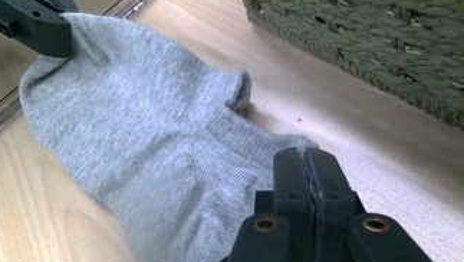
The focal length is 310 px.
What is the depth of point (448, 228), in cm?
9.8
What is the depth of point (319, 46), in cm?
13.5
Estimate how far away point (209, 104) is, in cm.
12.0
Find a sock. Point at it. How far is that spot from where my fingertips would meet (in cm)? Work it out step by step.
Where the fingertips would meet: at (298, 178), depth ~ 11.2 cm
Sock: at (142, 127), depth ~ 12.6 cm
Ahead = object depth - fingertip depth = 12.6 - 11.2 = 1.4 cm
Right of the fingertips ~ -6.2 cm
Down from the fingertips ~ -2.0 cm
Straight-line distance = sqrt(ahead**2 + right**2 + down**2) = sqrt(1.4**2 + (-6.2)**2 + (-2.0)**2) = 6.7 cm
